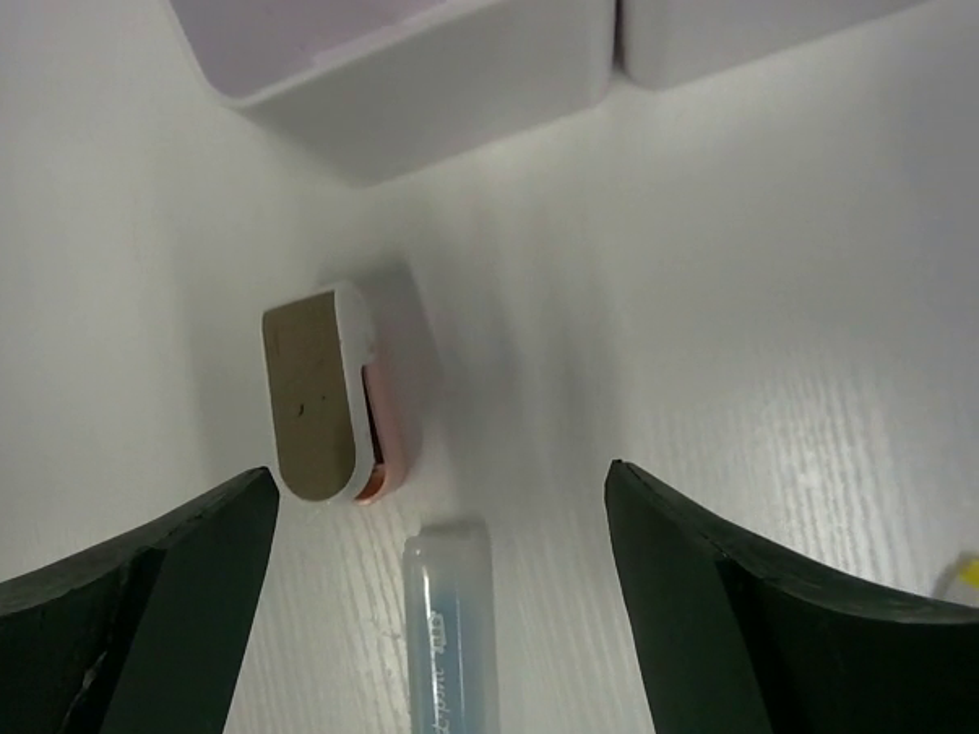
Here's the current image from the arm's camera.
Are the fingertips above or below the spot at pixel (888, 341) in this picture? below
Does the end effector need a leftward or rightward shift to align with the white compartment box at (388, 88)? left
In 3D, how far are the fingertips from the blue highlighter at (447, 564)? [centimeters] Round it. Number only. 6
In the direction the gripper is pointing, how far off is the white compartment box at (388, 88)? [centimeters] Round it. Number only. 7
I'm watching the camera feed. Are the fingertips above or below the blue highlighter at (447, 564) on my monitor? above
